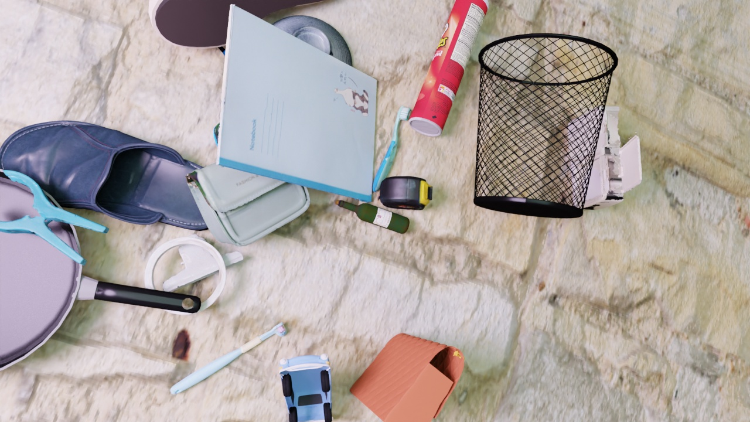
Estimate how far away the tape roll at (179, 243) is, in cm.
64.8
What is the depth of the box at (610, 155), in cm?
75.6
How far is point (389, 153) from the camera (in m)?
0.75
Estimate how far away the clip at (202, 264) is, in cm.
66.5
